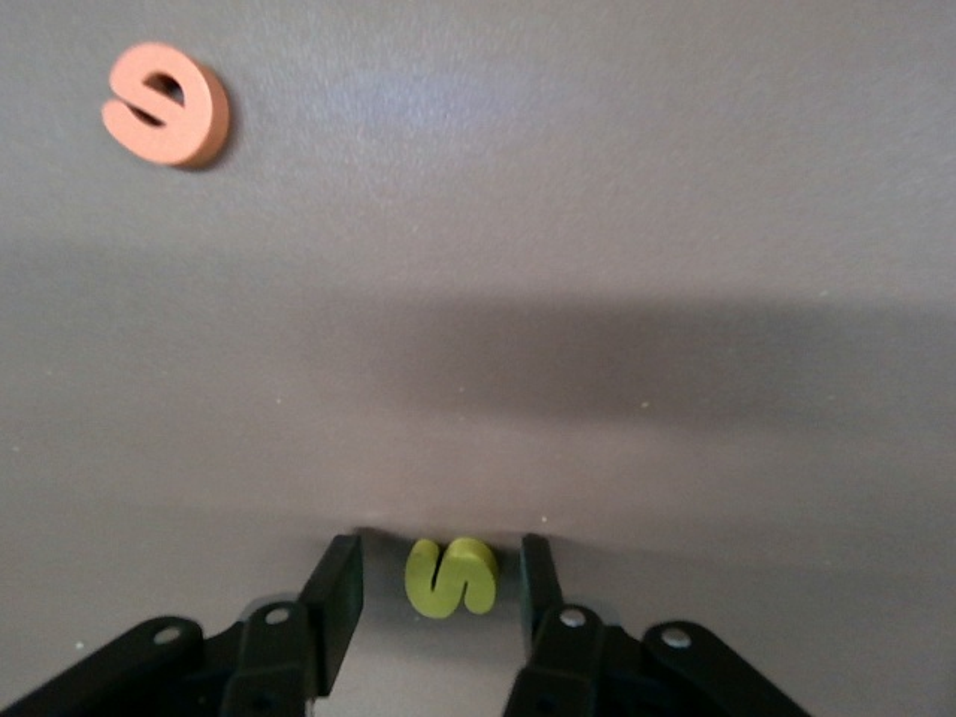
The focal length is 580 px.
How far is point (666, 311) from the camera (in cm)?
14.2
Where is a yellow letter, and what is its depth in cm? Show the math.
Pixel: (469, 566)
Edges: (405, 579), (497, 576)
Size in the image = sqrt((497 - 405)**2 + (579 - 576)**2) = 92 px
Real size ~ 2.5 cm
Depth = focal length * real size / size in the image = 580 * 2.5 / 92 = 15.8 cm
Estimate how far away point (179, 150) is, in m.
0.138
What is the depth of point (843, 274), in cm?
13.7
